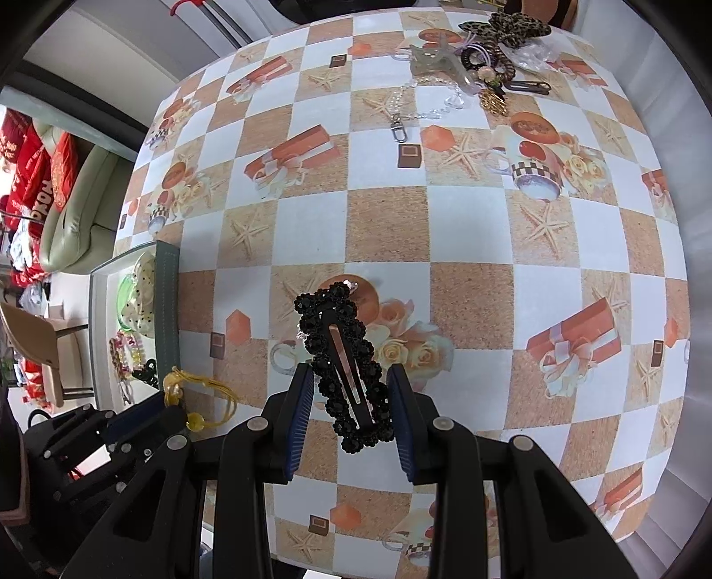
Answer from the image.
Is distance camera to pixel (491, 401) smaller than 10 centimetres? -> no
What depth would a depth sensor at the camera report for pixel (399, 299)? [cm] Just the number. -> 20.2
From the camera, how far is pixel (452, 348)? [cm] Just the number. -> 19.0
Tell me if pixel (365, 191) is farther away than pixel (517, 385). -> yes
